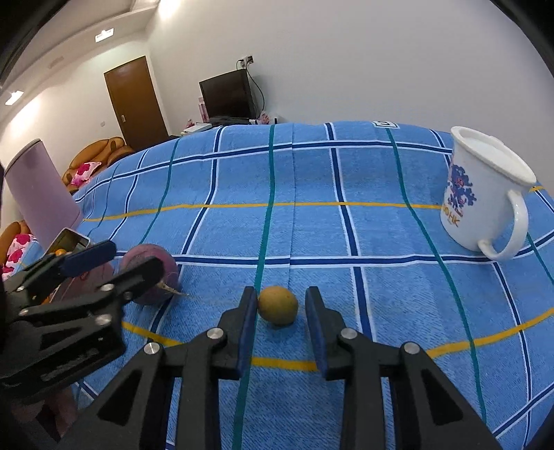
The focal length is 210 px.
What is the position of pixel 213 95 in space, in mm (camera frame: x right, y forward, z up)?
(-636, 1628, 1371)

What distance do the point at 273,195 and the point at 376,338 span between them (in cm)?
18.3

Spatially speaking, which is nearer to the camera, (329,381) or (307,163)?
(329,381)

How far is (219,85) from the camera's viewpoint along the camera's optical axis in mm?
1483

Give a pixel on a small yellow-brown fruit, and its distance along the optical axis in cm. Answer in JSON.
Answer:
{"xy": [278, 306], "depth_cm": 11.6}

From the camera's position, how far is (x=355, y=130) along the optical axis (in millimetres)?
228

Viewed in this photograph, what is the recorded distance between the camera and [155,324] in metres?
0.139

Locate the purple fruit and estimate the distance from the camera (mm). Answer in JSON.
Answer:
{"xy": [157, 292], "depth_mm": 137}

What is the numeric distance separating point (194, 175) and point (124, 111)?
14.348 ft

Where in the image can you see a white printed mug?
(484, 194)

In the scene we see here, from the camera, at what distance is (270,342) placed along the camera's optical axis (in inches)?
4.96

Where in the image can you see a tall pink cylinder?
[41,194]

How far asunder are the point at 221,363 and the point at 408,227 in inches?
7.55

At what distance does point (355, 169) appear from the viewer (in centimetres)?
22.5

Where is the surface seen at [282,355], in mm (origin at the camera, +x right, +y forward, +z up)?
(2, 118, -73)

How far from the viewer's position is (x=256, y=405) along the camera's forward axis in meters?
0.096

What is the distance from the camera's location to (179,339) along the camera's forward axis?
130 millimetres

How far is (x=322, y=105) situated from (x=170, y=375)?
4.733ft

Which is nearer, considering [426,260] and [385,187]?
[426,260]

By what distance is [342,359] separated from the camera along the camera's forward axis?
0.066m
